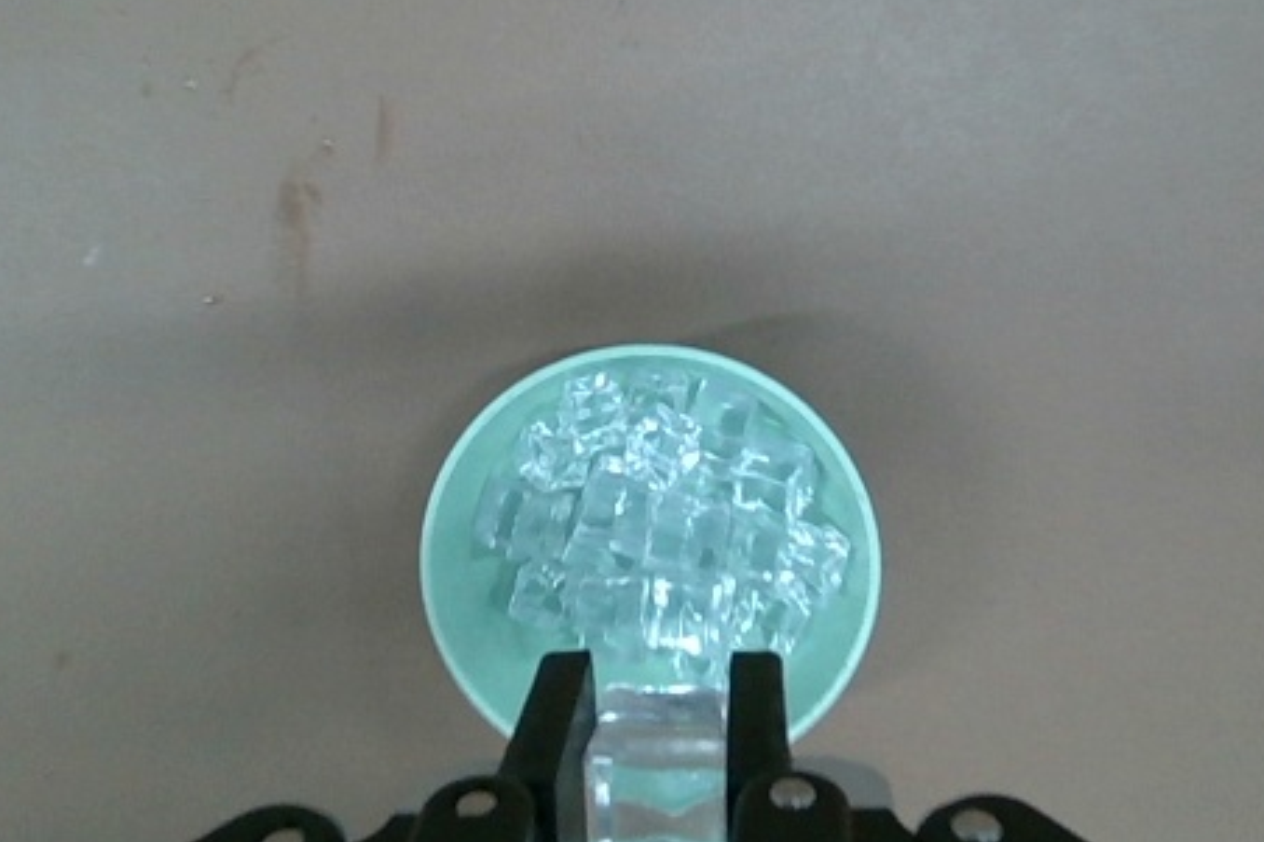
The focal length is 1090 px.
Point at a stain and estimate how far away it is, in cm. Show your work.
Pixel: (297, 194)
Edge pixels: (300, 166), (300, 295)
Apparent size = 295 − 166 = 129 px
Real size ≈ 4.2 cm
Depth = focal length × real size / apparent size = 1090 × 4.2 / 129 = 35.5 cm
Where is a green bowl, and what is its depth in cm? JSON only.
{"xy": [490, 650], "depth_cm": 33.9}
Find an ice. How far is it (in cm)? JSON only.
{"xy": [658, 739], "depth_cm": 14.4}
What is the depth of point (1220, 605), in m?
0.370
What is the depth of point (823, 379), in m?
0.361
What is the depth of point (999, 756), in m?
0.378
